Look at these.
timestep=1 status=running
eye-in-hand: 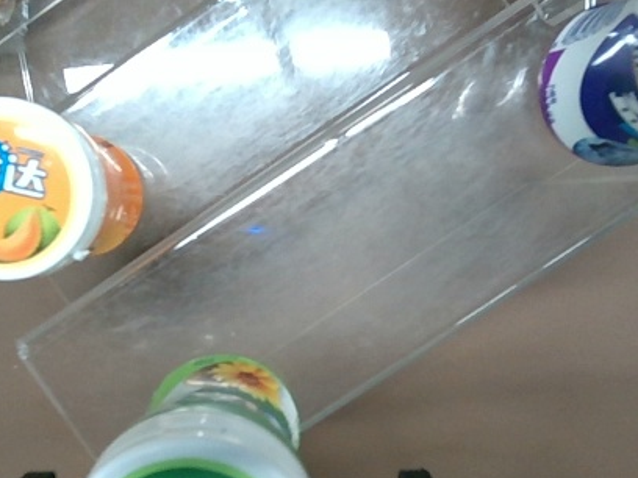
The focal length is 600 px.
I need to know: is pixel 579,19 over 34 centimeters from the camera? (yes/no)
No.
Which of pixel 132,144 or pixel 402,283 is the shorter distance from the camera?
Pixel 402,283.
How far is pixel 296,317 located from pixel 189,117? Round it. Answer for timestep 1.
18 centimeters.
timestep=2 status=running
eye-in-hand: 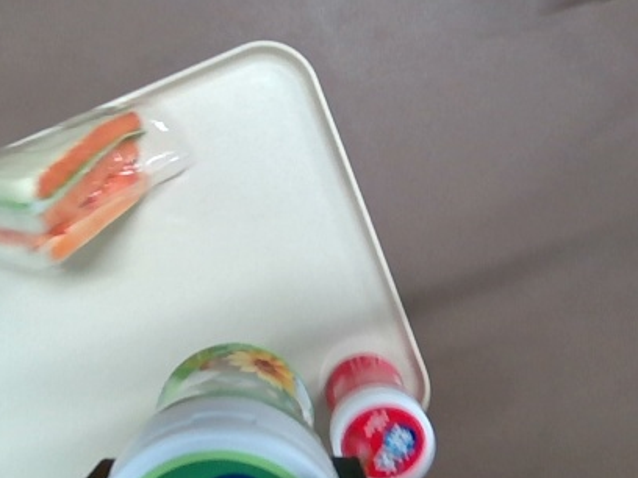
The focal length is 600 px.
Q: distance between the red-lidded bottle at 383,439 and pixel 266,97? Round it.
22 centimeters.
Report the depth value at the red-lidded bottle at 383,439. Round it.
32 centimeters.
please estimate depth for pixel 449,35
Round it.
38 centimeters.
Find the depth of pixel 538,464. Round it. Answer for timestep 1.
36 centimeters.
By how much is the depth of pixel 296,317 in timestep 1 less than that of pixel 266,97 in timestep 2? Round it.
18 centimeters.
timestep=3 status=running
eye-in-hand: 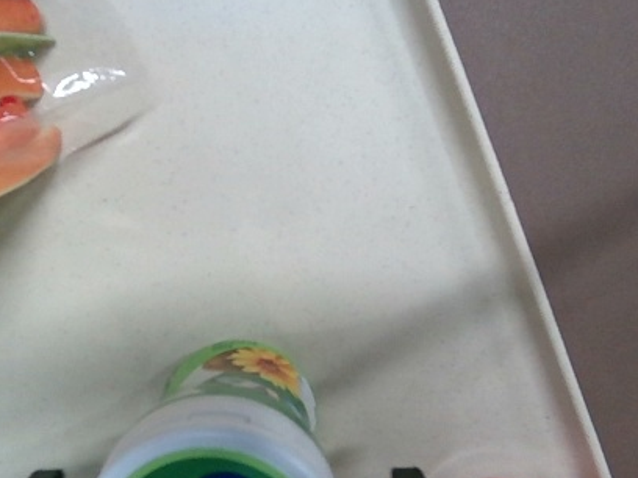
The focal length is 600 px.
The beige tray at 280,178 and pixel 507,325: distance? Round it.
9 centimeters.
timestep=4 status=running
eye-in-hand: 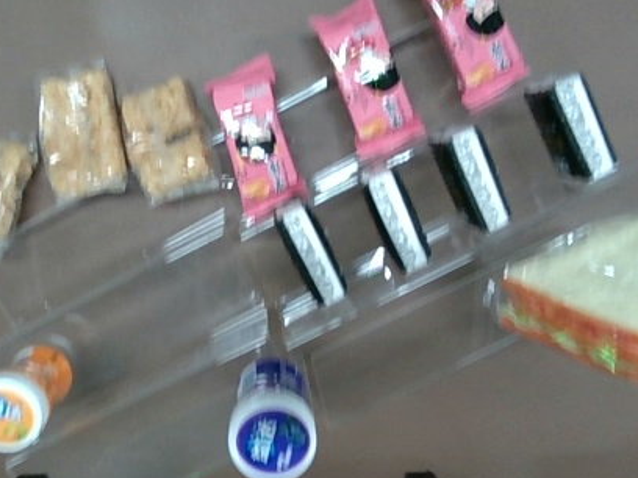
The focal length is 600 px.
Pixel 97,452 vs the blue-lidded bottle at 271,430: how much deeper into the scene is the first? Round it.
23 centimeters.
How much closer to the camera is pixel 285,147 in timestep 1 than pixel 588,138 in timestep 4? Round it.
11 centimeters.
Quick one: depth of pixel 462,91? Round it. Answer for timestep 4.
52 centimeters.
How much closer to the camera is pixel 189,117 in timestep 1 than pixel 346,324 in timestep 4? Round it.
26 centimeters.
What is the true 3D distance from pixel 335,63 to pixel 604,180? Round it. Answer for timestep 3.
10 centimeters.
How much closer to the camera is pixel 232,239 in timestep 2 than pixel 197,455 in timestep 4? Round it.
21 centimeters.
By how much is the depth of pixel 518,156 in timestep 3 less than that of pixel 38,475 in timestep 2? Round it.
20 centimeters.
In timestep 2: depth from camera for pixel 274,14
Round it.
38 centimeters.
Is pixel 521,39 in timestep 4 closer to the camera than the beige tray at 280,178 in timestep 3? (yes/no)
No.
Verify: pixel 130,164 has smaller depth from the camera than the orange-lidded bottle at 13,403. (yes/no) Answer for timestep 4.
No.
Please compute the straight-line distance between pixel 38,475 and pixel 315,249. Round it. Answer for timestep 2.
26 centimeters.
